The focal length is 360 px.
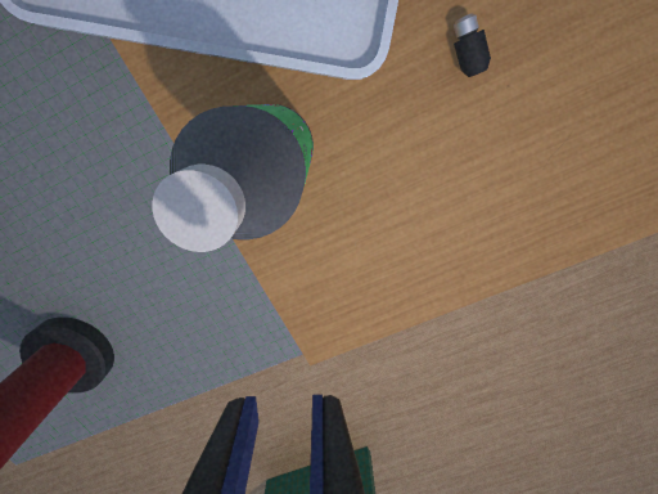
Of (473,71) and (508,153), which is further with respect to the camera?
(508,153)

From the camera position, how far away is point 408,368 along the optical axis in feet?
5.149

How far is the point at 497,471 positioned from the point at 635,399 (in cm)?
72.8

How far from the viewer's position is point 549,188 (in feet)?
1.103

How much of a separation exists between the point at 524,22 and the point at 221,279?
0.353 m

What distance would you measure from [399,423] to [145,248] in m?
1.658

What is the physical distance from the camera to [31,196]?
0.337 metres

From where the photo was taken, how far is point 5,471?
1802mm

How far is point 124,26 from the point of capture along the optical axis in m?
0.282

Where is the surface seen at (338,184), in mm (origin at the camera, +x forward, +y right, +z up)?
(334, 9, 58)

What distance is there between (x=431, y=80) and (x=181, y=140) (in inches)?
8.80

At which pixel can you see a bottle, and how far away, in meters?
[247, 155], 0.153 meters

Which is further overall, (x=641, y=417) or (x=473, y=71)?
(x=641, y=417)

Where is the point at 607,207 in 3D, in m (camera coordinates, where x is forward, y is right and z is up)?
(0.343, 0.268, 0.038)

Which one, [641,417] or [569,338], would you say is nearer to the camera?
[569,338]

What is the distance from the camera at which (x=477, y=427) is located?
170.5cm

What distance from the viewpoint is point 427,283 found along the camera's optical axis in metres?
0.373

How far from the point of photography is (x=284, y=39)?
0.286m

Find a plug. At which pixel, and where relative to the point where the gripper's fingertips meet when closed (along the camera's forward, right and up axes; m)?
(471, 46), offset (0.187, 0.119, 0.191)
